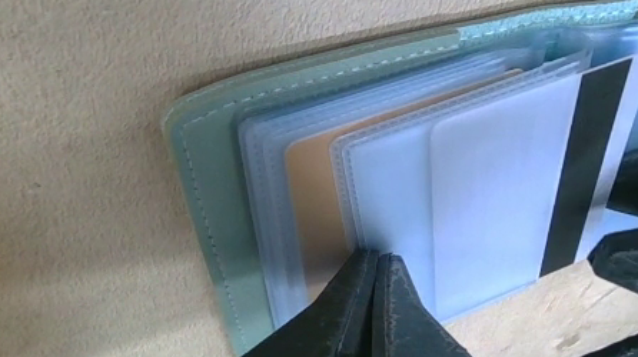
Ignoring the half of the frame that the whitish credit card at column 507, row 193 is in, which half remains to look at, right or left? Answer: left
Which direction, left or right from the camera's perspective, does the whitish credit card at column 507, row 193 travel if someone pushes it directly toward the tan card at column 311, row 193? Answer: left
